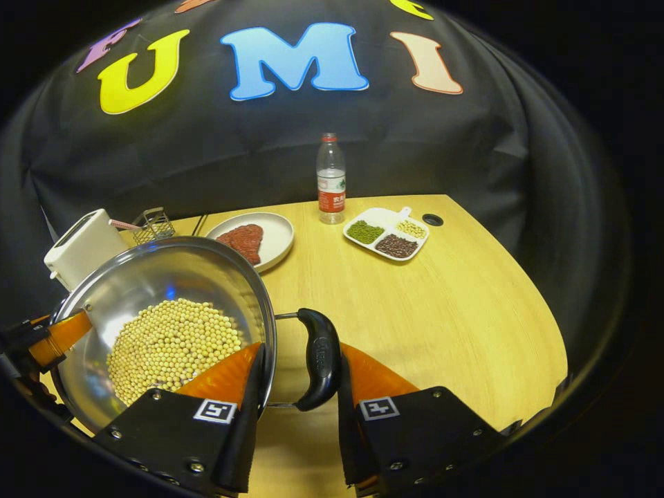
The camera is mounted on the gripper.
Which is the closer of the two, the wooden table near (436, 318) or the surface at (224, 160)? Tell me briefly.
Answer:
the wooden table near (436, 318)
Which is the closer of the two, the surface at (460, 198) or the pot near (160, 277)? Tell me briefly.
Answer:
the pot near (160, 277)
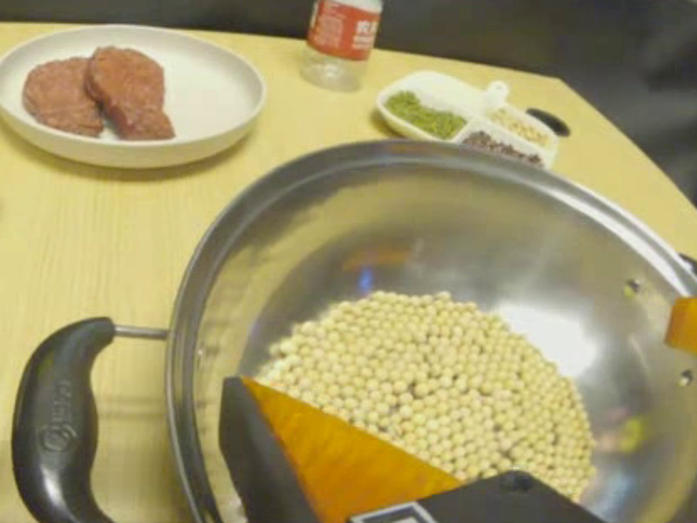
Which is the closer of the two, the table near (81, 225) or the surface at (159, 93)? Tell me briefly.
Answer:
the table near (81, 225)
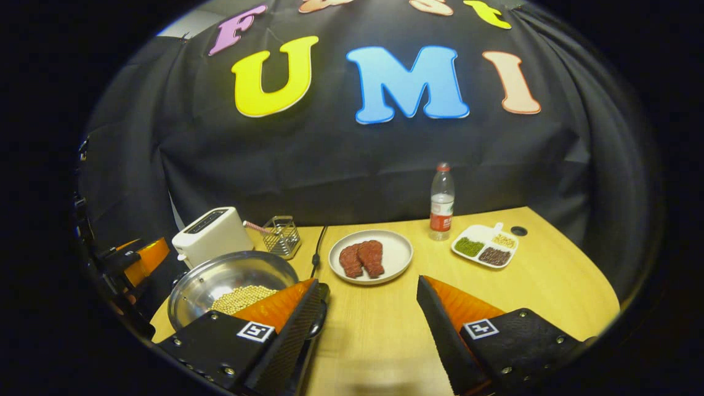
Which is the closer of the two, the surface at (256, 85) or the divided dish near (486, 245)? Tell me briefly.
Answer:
the divided dish near (486, 245)
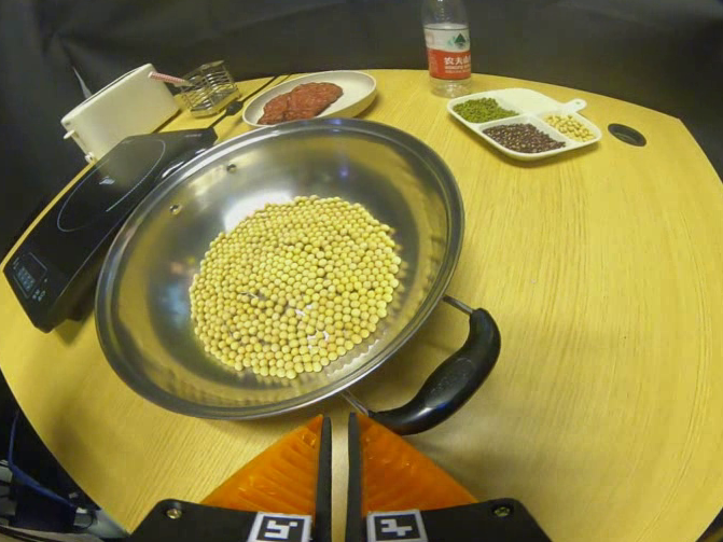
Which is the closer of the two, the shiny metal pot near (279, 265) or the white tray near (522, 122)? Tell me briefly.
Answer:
the shiny metal pot
